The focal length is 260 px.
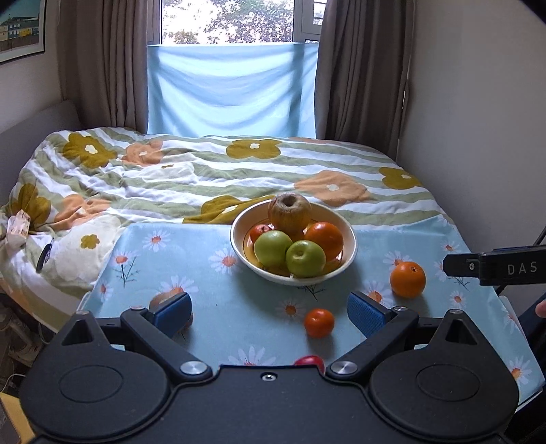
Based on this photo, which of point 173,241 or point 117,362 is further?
point 173,241

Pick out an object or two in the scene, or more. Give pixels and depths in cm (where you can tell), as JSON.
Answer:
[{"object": "cloth-covered table", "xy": [191, 246], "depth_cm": 41.2}, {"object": "flowered quilt", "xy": [205, 164], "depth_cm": 103.6}, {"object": "red fruit", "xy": [310, 360]}, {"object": "brownish pear-like fruit", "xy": [289, 211], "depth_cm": 39.1}, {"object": "cream bowl", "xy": [351, 239], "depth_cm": 39.2}, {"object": "small orange fruit", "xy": [319, 322], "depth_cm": 28.1}]

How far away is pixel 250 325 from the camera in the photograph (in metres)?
0.30

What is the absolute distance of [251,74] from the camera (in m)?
1.35

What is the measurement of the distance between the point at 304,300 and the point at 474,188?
38.09 inches

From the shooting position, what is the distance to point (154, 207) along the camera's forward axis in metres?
0.83

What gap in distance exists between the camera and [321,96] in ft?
4.36

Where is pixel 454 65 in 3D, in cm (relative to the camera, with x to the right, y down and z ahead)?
(85.9, -79.3, 72.9)

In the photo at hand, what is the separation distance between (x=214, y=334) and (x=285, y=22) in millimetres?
1708

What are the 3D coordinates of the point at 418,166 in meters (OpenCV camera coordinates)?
(0.830, -0.391, 1.200)

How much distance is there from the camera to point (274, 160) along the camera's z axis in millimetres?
1090

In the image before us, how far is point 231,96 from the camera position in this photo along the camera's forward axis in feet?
4.68

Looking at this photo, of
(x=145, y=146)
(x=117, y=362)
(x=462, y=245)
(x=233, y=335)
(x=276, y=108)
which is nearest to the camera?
(x=117, y=362)

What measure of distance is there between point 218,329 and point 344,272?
20.6 centimetres

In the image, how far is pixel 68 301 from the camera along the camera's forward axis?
550mm

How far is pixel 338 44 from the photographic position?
1104 mm

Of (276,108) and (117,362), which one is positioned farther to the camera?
(276,108)

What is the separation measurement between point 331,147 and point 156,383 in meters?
1.30
